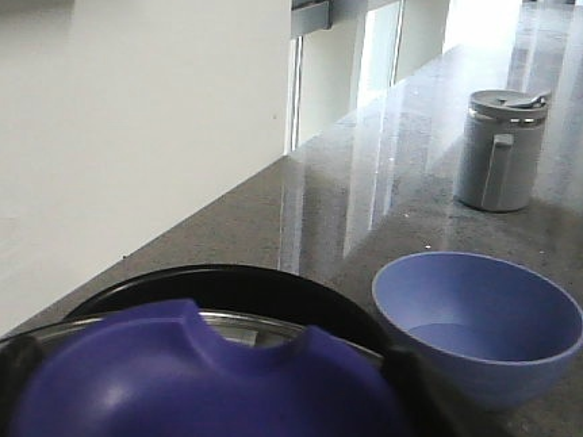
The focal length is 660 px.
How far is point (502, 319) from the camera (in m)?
0.53
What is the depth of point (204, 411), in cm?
9.3
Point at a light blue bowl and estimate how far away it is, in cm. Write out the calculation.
Position in the image: (490, 322)
Opposite edges: (402, 258), (560, 376)
Size in the image = √((560 - 402)² + (376 - 258)²) = 197 px
Physical size ≈ 14.5 cm
Distance from the camera = focal length × physical size / size in the image = 660 × 14.5 / 197 = 48.6 cm
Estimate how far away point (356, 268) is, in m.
0.65
